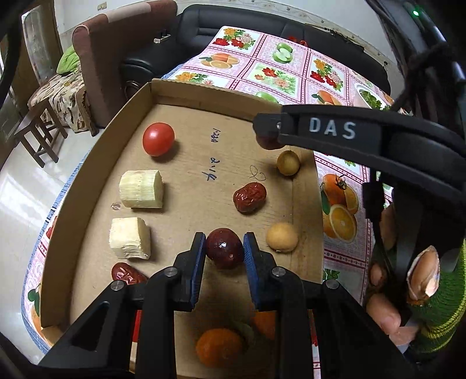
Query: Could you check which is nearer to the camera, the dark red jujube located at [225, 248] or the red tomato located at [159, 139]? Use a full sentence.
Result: The dark red jujube located at [225, 248] and the red tomato located at [159, 139] differ in depth, and the closer of them is the dark red jujube.
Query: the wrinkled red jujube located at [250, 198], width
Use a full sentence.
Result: The wrinkled red jujube located at [250, 198] is approximately 1.3 inches in width.
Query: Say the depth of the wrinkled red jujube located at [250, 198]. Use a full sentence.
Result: From where the picture was taken, the wrinkled red jujube located at [250, 198] is about 5.9 inches away.
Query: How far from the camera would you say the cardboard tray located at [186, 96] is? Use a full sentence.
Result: The z-distance from the camera to the cardboard tray located at [186, 96] is 8.1 inches.
